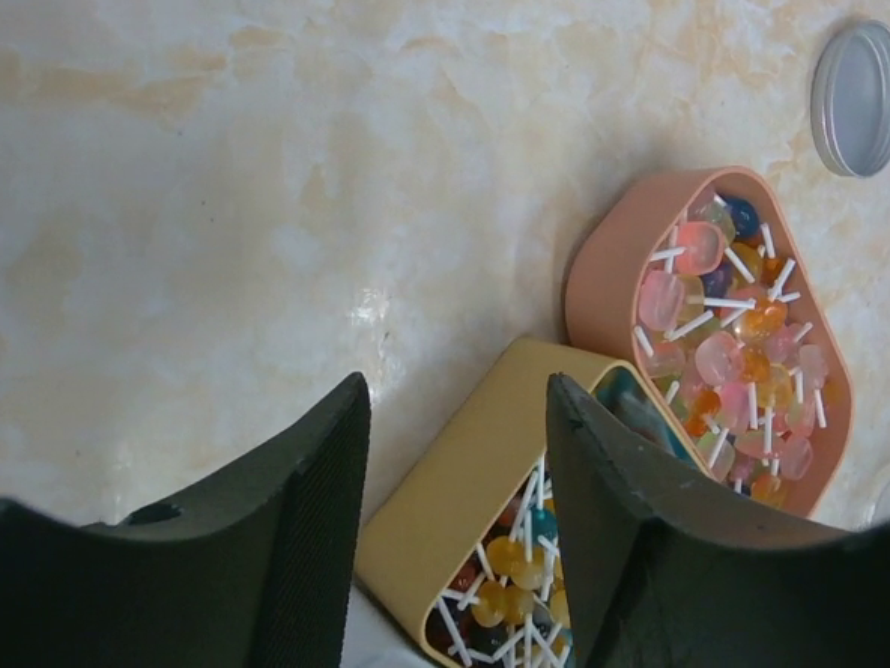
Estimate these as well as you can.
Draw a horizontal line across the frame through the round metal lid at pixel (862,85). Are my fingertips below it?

yes

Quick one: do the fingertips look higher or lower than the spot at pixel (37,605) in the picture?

higher

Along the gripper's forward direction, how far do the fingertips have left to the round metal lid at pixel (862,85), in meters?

0.26

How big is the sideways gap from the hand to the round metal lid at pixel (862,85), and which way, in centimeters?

23 right

